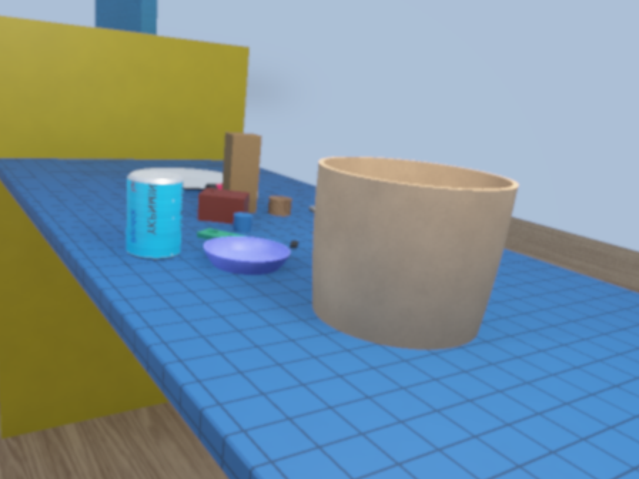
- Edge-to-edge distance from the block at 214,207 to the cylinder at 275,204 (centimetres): 5.7 cm
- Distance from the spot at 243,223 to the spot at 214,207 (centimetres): 7.7 cm
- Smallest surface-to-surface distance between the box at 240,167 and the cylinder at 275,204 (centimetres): 2.5 cm
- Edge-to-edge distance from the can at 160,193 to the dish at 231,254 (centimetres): 3.5 cm
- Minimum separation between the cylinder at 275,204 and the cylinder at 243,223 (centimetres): 12.9 cm
